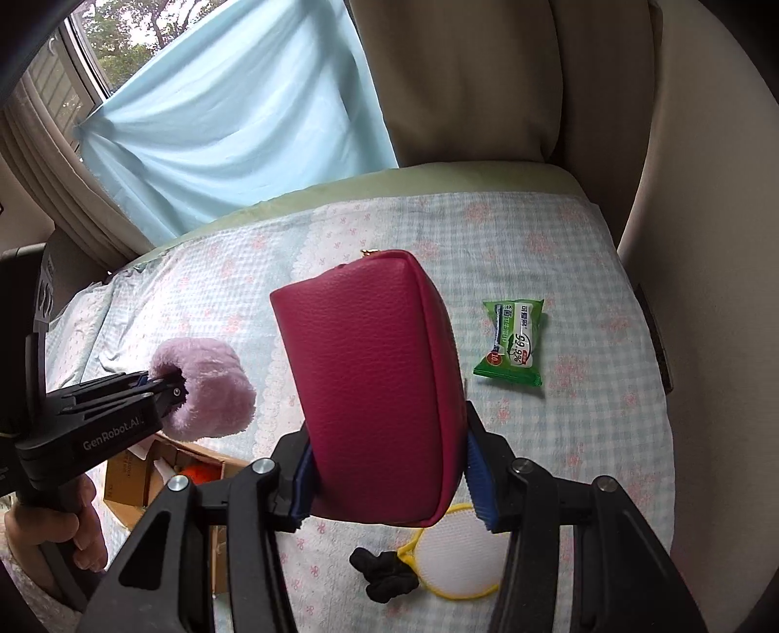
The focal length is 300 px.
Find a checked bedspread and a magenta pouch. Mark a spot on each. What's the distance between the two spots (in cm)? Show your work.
Checked bedspread: at (584, 414), depth ≈ 27.3 cm
Magenta pouch: at (380, 385), depth ≈ 8.7 cm
Offset in the image plane ≈ 23.3 cm
Depth offset = 27.3 − 8.7 = 18.6 cm
Total distance = √(offset in the image plane² + depth offset²) = √(23.3² + 18.6²) = 29.8 cm
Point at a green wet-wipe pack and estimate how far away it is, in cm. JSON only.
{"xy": [511, 344], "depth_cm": 29.9}
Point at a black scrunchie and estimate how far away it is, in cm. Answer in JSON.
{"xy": [385, 575], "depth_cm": 22.3}
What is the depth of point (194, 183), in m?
0.854
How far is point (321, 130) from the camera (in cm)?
71.4
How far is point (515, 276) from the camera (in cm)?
37.8
